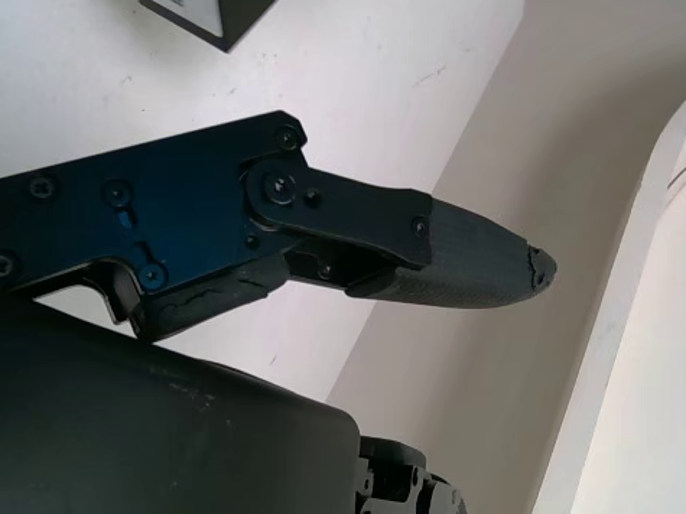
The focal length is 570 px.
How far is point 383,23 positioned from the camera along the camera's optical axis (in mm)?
476

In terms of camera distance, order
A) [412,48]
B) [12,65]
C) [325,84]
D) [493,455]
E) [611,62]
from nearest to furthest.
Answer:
[12,65]
[325,84]
[412,48]
[493,455]
[611,62]

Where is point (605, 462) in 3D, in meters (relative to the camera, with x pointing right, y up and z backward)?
(0.308, -0.241, -0.667)

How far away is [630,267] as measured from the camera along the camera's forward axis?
2.084 ft

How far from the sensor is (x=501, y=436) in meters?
0.692

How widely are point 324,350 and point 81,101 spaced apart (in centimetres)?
43.5

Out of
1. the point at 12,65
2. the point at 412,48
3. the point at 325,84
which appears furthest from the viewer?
the point at 412,48

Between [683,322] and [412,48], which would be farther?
[683,322]

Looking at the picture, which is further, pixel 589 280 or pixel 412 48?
pixel 589 280

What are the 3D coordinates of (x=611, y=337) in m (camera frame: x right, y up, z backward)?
(0.283, -0.085, -0.606)

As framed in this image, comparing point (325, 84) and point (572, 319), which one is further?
point (572, 319)

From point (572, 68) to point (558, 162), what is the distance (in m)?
0.160

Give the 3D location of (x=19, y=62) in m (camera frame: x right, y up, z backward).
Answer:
(-0.121, 0.072, -0.207)

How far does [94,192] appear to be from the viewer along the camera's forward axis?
0.251 feet

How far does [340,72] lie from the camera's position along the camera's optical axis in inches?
17.12

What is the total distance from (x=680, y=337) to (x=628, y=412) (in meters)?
0.118

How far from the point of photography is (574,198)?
31.07 inches

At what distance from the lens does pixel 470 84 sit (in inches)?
30.80

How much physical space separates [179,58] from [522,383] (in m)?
0.587

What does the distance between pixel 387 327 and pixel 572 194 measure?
0.314 m

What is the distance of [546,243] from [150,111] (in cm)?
62.2

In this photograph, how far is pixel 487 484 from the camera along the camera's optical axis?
675mm

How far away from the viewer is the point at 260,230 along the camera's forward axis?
0.284 feet
